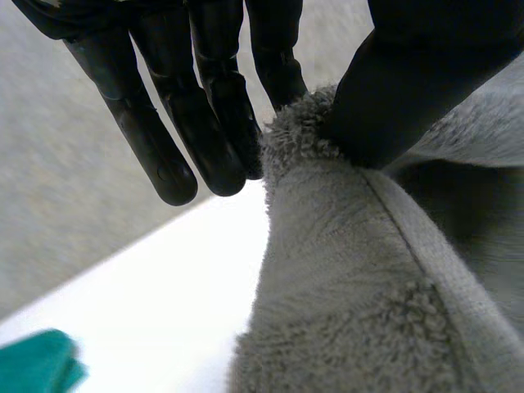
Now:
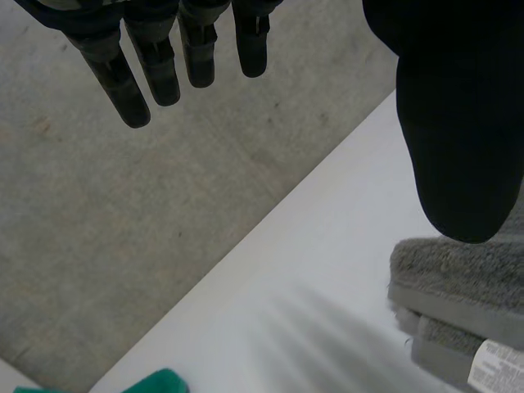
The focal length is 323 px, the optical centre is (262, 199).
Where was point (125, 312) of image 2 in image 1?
[25, 270]
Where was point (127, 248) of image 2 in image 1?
[44, 203]
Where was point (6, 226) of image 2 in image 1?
out of view
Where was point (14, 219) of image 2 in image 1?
out of view
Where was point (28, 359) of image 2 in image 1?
out of view
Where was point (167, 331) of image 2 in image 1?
[67, 296]
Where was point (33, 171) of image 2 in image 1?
out of view
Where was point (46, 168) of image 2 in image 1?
out of view
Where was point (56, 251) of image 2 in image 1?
out of view
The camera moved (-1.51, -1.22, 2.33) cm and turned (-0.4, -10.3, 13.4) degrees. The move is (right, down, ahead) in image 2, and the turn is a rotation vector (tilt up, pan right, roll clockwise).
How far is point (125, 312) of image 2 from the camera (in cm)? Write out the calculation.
Match in image 1: (25, 270)
Lens distortion: small
Without the rotation = (25, 270) rotated by (0.4, 10.3, -13.4) degrees = (124, 302)
Shift in y = 302 - 312 = -10 px
Pixels from centre = 302 - 199 = 103 px
Depth = (focal length * move down - pixels from centre * move ahead) / shift = (323 * (-1.22) - 103 * 2.33) / (-10) = (-394.06 - 239.99) / (-10) = -634.05 / (-10) = 63.4 cm
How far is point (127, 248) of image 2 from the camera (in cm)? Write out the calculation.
Match in image 1: (44, 203)
Lens distortion: small
Without the rotation = (44, 203) rotated by (0.4, 10.3, -13.4) degrees = (125, 240)
Shift in y = 240 - 248 = -8 px, too small to triangulate
Estimated depth: about 61.9 cm
